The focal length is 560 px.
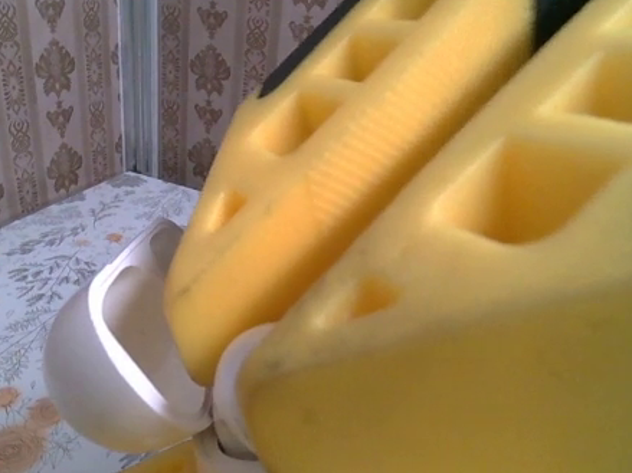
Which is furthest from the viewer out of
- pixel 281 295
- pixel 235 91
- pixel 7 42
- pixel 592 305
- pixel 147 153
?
pixel 147 153

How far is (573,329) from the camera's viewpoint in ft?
0.118

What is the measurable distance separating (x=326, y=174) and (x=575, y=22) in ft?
0.090

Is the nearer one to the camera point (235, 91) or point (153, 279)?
point (153, 279)

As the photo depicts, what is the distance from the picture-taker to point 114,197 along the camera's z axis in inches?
29.90

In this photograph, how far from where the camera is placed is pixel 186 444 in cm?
7.8

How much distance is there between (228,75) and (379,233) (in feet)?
2.627

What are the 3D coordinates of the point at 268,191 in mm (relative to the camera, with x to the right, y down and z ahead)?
(-5, -5, 61)

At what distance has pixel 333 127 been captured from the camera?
64 mm

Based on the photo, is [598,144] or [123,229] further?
[123,229]

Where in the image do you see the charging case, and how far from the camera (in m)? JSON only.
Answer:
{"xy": [115, 367], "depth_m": 0.053}

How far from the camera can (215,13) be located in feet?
2.553

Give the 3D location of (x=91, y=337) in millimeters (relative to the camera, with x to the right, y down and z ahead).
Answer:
(-23, 10, 54)

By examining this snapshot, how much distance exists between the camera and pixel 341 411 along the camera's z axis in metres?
0.045

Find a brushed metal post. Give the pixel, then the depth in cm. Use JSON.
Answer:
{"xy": [140, 51], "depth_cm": 82.0}

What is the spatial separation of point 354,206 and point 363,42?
24 mm

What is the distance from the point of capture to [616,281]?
0.116ft

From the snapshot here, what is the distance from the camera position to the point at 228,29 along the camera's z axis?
0.779 meters
